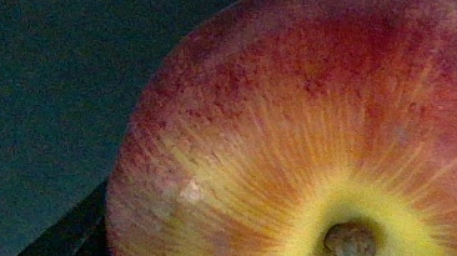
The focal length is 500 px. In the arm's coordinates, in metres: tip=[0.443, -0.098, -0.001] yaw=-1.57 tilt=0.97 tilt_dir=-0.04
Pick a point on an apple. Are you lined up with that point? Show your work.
Apple: at (348, 177)
Spot straight below the gripper: (328, 181)
Gap right in the picture ≈ -0.002 m
Gap up in the picture ≈ -0.008 m
Picture right, in the arm's axes = (cos(yaw), sin(yaw)) = (cos(-1.57), sin(-1.57)) = (0.001, -1.000)
Picture up, in the arm's axes = (-sin(yaw), cos(yaw)) = (1.000, 0.001)
Move = gap right · picture right + gap up · picture up = -0.002 · (0.001, -1.000) + (-0.008) · (1.000, 0.001) = (-0.008, 0.002) m
Goal = tip + move = (0.443, -0.098) + (-0.008, 0.002) = (0.435, -0.096) m
Length of the move = √((-0.008)² + 0.002²) = 0.008 m
Lined up (within 0.02 m)? 0.008 < 0.02, so yes
